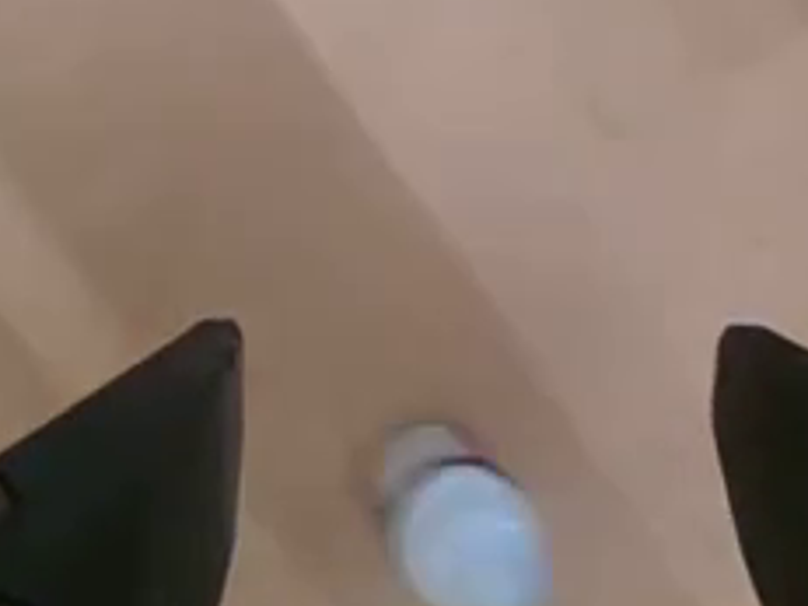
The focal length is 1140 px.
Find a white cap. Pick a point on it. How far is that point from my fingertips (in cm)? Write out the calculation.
Where the fingertips would meet: at (491, 404), depth ≈ 10.9 cm
White cap: at (466, 523), depth ≈ 14.1 cm
Forward = object depth − fingertip depth = 14.1 − 10.9 = 3.2 cm
Right of the fingertips ≈ 0.0 cm
Down from the fingertips ≈ 2.0 cm
Total distance = √(forward² + right² + down²) = √(3.2² + 0.0² + 2.0²) = 3.8 cm
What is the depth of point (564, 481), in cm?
17.4
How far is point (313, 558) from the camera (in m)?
0.170
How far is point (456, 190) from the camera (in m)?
0.170
